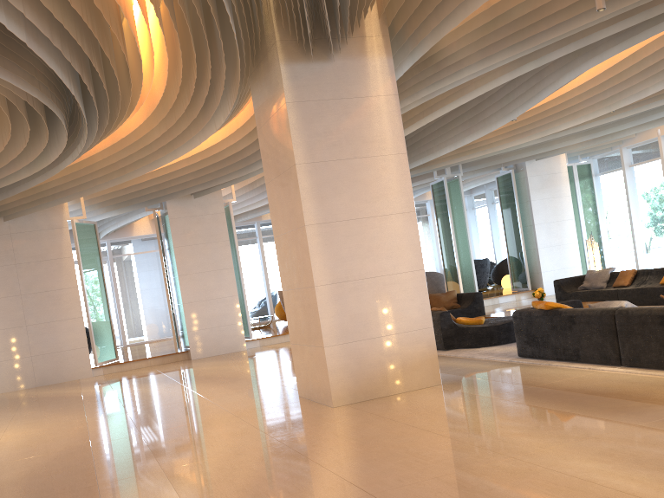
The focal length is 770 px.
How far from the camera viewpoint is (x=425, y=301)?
26.8 ft

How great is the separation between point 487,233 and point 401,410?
20888mm

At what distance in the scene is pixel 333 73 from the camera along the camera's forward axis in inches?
317

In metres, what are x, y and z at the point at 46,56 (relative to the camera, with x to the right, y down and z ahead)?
(-2.45, -1.65, 6.76)

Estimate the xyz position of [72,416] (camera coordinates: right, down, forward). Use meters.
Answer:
(-3.51, 2.26, 10.29)

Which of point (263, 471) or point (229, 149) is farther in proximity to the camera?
point (229, 149)

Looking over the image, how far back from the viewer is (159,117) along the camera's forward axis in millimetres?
10850

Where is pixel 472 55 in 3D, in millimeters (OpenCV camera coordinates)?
(1677, -2292, 9310)

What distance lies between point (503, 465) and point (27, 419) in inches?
319

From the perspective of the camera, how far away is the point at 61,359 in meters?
16.2

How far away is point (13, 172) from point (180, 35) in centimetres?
406

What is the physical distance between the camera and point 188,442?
708 cm

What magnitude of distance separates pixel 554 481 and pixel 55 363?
1392cm

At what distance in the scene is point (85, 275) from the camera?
1666 centimetres

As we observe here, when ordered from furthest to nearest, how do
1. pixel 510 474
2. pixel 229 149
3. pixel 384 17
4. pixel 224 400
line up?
pixel 229 149
pixel 224 400
pixel 384 17
pixel 510 474

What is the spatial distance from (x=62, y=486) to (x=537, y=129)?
486 inches

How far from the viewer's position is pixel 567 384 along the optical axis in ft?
23.0

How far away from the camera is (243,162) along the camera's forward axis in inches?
565

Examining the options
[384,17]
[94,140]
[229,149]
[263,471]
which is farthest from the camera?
[229,149]

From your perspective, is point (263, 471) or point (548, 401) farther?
point (548, 401)

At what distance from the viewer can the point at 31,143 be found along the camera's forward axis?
1087 cm

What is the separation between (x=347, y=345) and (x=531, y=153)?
40.2 ft

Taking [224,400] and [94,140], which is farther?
[94,140]
